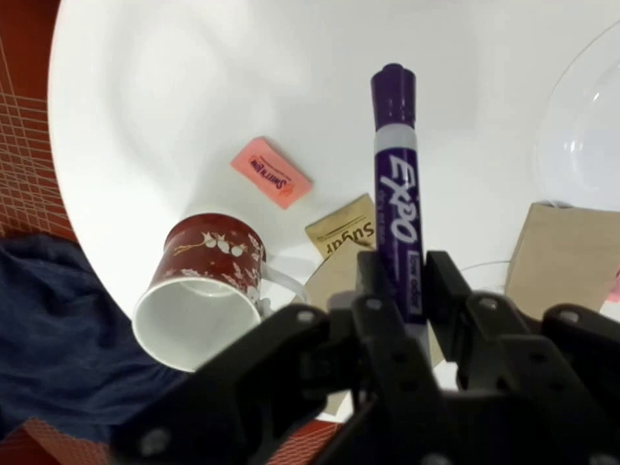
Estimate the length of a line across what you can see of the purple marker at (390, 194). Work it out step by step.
Physical size ≈ 1.6 cm
Opposite edges: (375, 195), (419, 193)
Size in the image = √((419 − 375)² + (195 − 193)²) = 44 px
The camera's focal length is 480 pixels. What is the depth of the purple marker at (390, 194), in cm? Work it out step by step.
Depth = focal length × physical size ÷ size in the image = 480 × 1.6 ÷ 44 = 17.5 cm
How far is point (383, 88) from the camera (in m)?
0.19
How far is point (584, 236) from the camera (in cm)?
43.2
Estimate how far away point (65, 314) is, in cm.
74.0
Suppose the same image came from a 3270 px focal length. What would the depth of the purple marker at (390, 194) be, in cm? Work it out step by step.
Depth = focal length × physical size ÷ size in the image = 3270 × 1.6 ÷ 44 = 118.9 cm
